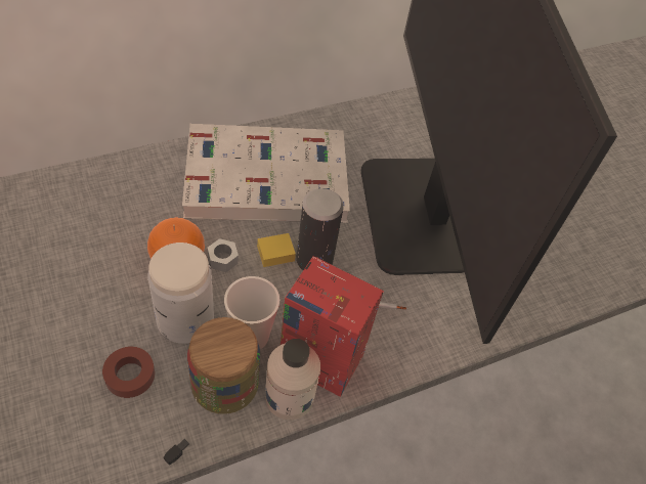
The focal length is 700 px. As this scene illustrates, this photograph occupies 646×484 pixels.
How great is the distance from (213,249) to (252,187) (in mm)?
118

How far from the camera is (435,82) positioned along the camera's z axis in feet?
3.193

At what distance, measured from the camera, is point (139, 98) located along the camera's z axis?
1217 mm

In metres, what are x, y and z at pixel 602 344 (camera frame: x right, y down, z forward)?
(0.806, 0.295, 1.989)

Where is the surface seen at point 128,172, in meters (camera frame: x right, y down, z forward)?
(-0.294, -0.105, 1.066)

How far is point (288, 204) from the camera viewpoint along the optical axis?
1023 millimetres

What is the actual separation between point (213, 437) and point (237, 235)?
300mm

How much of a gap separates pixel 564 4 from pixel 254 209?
2.905ft

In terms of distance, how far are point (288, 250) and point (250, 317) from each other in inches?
4.60

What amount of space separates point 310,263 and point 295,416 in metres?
0.199

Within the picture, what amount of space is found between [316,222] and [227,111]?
1.696 ft

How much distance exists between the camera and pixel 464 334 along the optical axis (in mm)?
957

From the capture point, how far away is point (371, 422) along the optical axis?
1.787 metres

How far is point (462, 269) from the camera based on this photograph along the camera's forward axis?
3.313 ft

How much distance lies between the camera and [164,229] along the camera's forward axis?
36.54 inches

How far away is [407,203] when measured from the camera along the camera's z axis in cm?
107.2

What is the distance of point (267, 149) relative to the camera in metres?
1.081

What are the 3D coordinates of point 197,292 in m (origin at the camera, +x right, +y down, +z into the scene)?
(-0.147, 0.059, 0.824)
